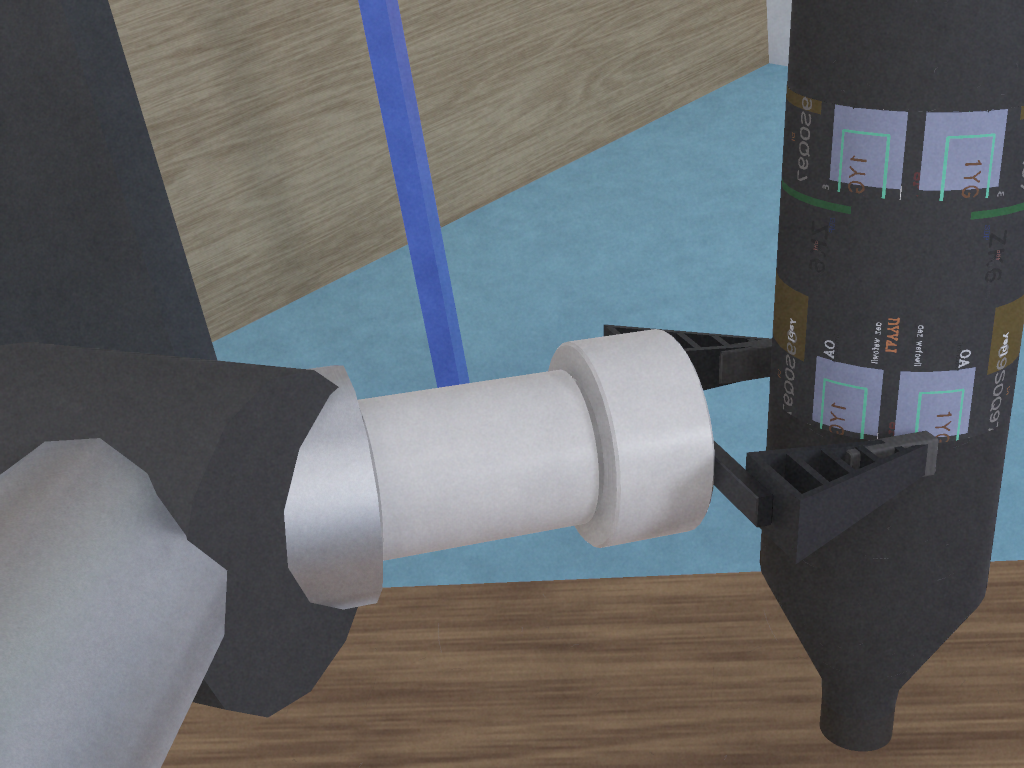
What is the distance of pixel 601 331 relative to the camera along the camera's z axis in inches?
104.30

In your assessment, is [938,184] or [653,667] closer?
[938,184]

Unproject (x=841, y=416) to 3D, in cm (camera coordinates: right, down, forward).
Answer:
(11.6, 1.1, 45.8)

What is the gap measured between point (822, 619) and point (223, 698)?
0.233 metres

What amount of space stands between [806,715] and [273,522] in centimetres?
35.1

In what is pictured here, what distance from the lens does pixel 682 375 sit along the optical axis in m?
0.437

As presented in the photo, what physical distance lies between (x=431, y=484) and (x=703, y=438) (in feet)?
0.301

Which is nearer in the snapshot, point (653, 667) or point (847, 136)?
point (847, 136)

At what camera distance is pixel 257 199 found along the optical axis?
9.258 ft

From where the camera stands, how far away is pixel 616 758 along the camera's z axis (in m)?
0.631

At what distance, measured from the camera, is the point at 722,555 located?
2.006 m

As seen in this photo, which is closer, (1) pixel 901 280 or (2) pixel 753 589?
(1) pixel 901 280

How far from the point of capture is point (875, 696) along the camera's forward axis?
526 mm

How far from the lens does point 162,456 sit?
0.361 metres

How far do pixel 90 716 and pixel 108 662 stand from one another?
1.7cm

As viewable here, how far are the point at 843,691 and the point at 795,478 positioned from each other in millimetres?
148

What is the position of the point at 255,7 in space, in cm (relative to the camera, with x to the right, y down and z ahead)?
(-52.7, -77.3, 267.8)

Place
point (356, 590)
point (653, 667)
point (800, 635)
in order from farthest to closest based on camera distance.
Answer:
point (653, 667), point (800, 635), point (356, 590)

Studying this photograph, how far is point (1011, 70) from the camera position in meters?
0.405

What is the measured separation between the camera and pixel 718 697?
655 mm

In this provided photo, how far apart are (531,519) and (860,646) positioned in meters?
0.150

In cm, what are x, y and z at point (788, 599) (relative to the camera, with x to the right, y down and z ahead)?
(10.6, 8.3, 50.2)

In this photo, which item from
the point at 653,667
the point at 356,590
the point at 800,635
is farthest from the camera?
the point at 653,667
